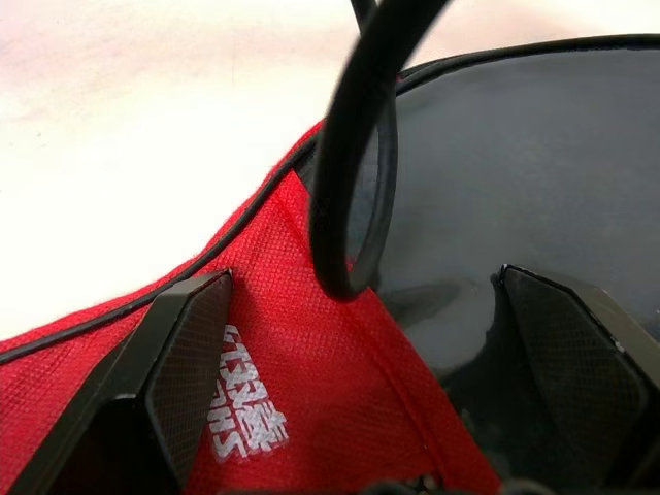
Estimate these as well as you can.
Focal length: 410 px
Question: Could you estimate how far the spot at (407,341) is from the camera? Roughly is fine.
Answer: 4 inches

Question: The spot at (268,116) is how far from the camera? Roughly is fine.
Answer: 6 inches

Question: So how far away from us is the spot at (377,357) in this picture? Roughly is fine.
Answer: 4 inches

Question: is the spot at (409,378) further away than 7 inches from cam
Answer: No

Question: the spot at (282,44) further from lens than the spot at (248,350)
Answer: Yes

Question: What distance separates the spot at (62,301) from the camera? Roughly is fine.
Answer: 4 inches

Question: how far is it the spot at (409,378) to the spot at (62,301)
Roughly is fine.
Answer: 3 inches

